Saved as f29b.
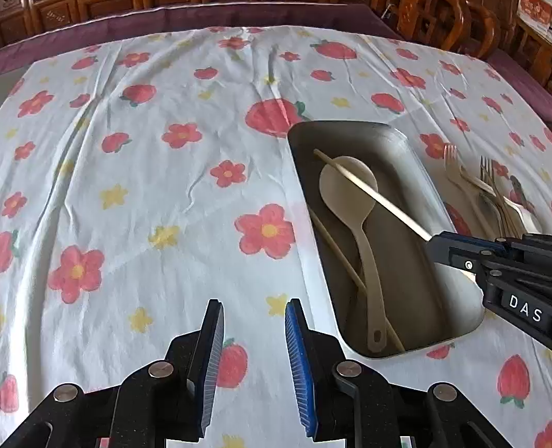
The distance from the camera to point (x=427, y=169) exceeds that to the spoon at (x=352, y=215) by 73 mm.
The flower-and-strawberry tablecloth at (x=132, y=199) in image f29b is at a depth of 280 mm.
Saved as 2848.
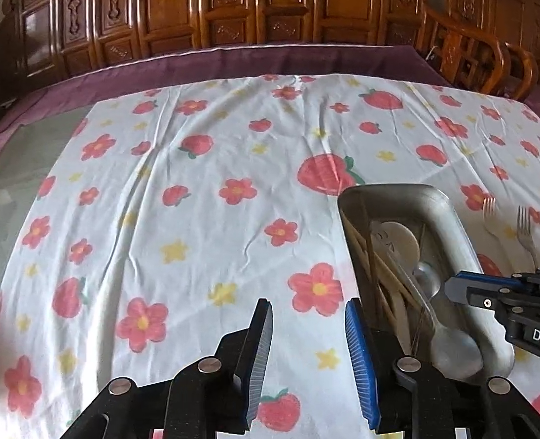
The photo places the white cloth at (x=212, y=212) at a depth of 342 mm.
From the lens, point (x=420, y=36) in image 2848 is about 980 mm away.
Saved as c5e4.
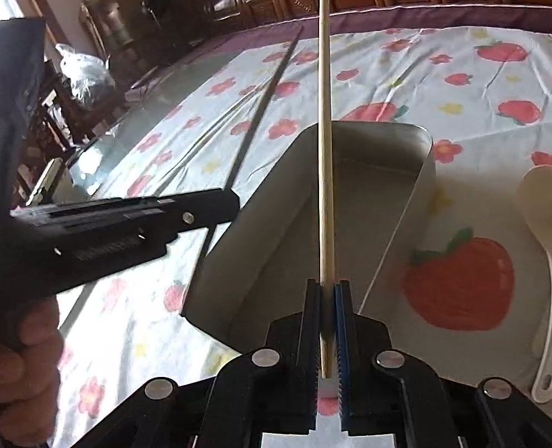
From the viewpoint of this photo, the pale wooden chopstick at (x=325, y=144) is 143 mm away.
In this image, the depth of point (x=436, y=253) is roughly 227 mm.
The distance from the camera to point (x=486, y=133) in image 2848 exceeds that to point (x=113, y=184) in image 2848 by 64 mm.
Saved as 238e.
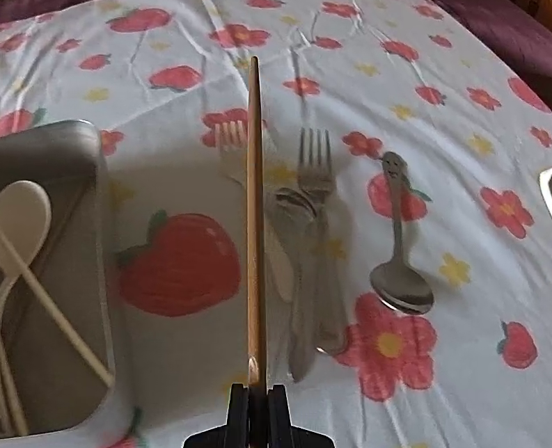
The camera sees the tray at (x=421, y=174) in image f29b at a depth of 263 mm.
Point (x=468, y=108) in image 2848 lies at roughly 507 mm from the camera.
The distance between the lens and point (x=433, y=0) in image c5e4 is 917 mm.
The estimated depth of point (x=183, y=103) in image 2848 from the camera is 513 mm.
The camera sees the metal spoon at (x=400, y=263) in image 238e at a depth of 283 mm.
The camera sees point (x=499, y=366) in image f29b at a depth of 216 mm.
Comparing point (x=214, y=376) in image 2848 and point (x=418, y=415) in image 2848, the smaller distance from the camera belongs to point (x=418, y=415) in image 2848.
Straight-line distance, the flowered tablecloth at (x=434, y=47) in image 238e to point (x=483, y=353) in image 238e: 432 mm.
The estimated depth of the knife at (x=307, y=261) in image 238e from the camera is 276 mm.
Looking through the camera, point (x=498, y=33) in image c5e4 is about 406 mm away.
